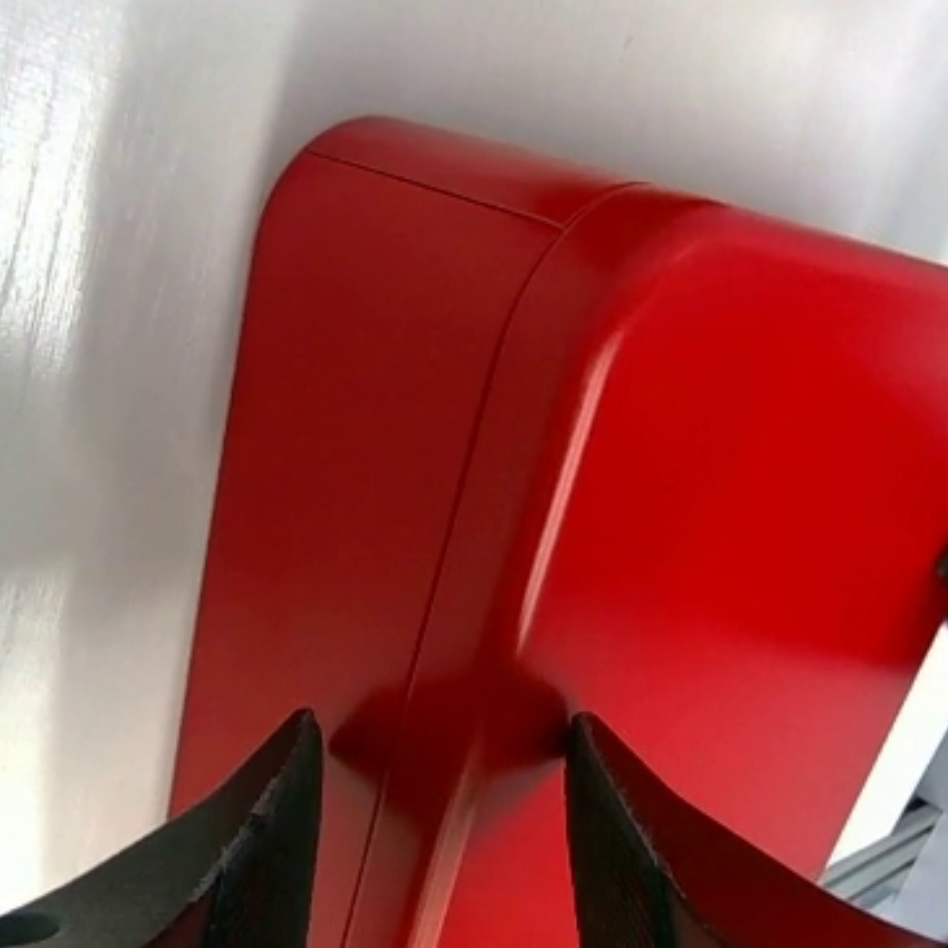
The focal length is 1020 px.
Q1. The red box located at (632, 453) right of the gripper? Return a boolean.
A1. True

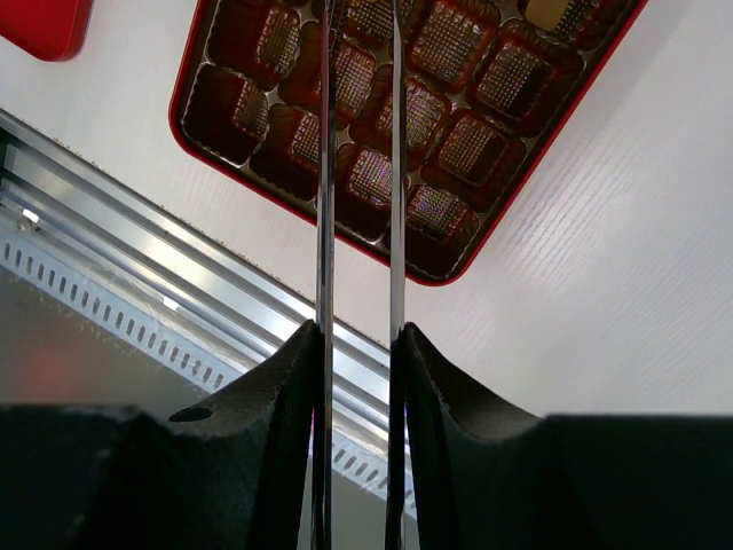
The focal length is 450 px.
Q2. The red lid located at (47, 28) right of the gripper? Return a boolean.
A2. False

